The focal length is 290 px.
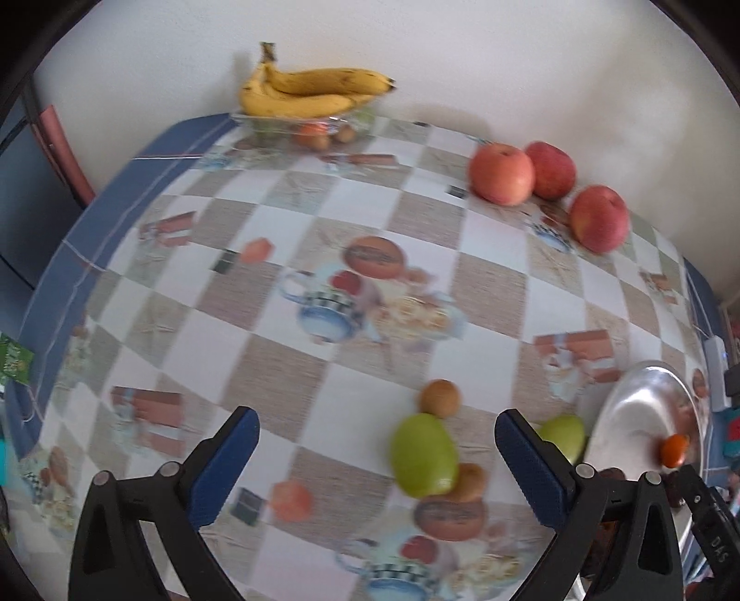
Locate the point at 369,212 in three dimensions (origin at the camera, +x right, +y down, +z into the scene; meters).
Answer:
(-0.004, -0.105, 0.250)

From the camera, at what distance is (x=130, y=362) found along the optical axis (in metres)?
0.18

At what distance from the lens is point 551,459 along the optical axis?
0.07 metres

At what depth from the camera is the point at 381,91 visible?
0.800 feet

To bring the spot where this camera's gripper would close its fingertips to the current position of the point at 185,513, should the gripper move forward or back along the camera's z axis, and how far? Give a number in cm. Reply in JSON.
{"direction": "back", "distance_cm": 8.4}

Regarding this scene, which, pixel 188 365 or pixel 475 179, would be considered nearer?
pixel 188 365

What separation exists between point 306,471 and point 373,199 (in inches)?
9.48

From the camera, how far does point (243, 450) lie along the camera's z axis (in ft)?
0.29

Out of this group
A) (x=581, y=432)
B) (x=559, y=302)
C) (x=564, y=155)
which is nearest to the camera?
(x=581, y=432)

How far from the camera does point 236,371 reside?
0.619 feet

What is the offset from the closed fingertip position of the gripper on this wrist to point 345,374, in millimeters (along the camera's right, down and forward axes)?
(-19, -2, 61)

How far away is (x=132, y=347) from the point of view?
190mm

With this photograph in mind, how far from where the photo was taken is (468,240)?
0.24 m

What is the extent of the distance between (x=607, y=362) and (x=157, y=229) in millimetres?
488

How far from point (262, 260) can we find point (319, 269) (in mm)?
53

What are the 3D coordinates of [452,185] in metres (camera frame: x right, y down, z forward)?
(0.086, -0.155, 0.279)

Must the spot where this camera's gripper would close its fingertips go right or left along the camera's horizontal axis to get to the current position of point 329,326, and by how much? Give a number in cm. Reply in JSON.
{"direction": "left", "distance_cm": 3.3}

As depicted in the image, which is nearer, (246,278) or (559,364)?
(559,364)

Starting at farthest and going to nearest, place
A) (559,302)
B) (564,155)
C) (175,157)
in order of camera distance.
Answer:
(175,157) > (564,155) > (559,302)

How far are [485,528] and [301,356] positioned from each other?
17.9 centimetres

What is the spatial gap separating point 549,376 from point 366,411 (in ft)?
0.47

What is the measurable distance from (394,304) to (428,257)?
0.05 m

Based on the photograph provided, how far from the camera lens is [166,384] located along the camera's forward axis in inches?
7.08

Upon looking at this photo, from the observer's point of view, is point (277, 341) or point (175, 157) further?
point (175, 157)

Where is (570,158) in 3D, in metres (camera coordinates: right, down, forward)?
(0.240, -0.204, 0.241)

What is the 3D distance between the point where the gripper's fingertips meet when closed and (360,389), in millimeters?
59

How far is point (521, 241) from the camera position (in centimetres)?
24.2
